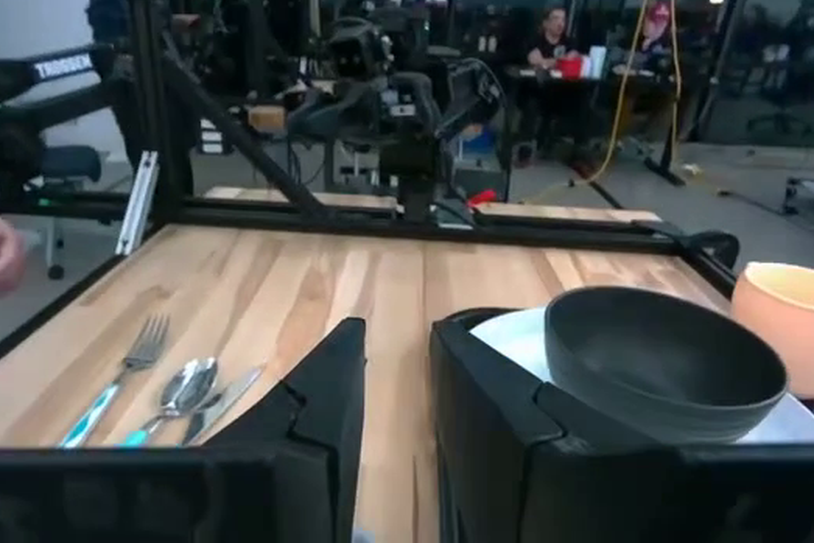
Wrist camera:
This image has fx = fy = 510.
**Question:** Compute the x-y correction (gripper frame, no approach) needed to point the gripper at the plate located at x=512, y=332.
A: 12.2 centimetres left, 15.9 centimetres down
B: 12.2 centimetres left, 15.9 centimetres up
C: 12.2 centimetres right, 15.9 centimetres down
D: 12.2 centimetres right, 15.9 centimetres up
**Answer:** C

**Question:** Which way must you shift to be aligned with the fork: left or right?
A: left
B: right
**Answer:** A

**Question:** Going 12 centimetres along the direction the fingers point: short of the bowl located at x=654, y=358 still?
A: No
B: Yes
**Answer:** B

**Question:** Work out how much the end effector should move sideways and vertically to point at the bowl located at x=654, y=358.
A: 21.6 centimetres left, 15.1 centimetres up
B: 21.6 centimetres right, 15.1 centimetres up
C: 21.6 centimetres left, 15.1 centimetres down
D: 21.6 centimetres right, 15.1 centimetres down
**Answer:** D

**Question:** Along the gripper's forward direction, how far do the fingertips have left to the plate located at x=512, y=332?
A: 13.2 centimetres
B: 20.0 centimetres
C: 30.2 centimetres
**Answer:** C

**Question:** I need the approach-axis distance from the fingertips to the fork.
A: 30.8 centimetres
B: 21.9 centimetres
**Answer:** A

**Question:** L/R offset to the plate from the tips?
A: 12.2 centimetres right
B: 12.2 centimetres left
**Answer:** A

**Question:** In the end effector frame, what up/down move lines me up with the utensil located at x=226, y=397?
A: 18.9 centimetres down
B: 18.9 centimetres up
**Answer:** A

